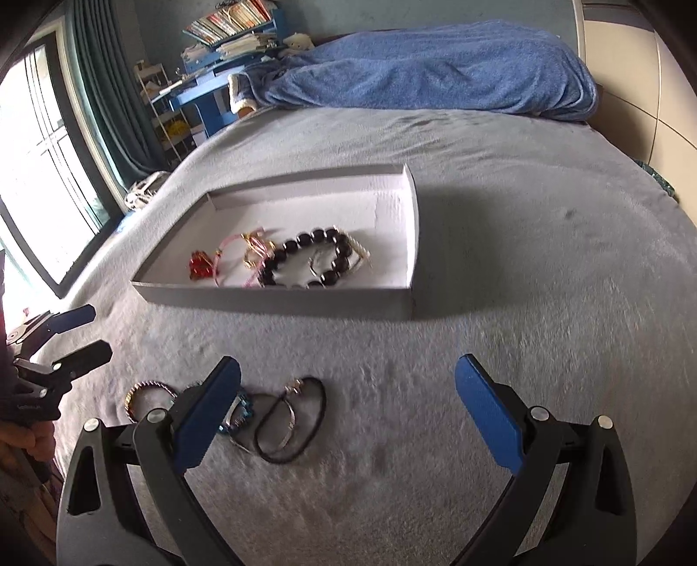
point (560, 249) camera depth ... 0.206 meters
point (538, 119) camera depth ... 0.554 meters
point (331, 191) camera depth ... 0.324 meters
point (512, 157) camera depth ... 0.361 meters
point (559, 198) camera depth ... 0.263 meters
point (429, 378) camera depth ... 0.157 meters
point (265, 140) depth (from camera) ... 0.613 meters
